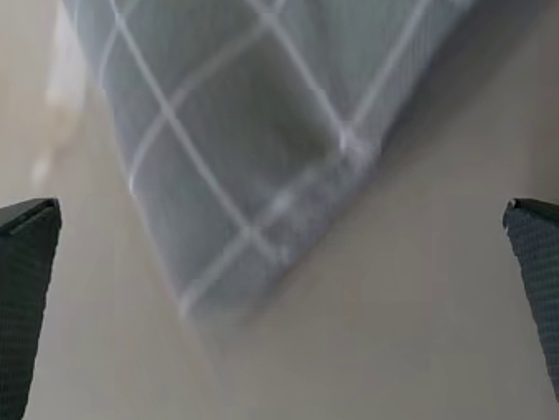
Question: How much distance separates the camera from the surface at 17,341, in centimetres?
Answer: 7.9

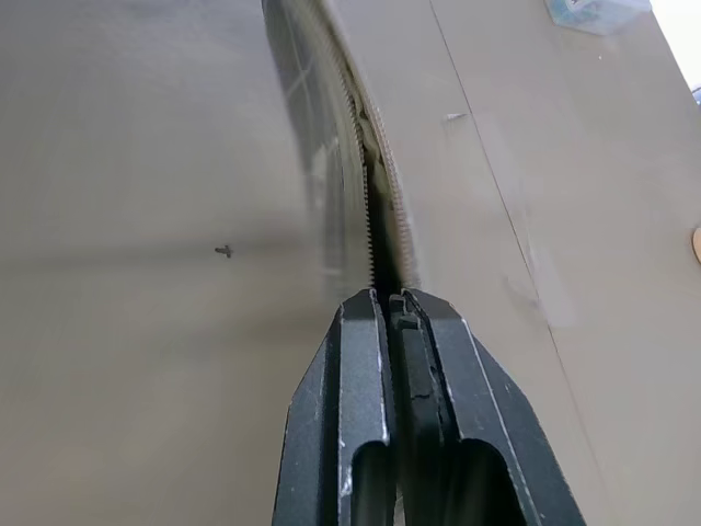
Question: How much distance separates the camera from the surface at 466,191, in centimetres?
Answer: 32.8

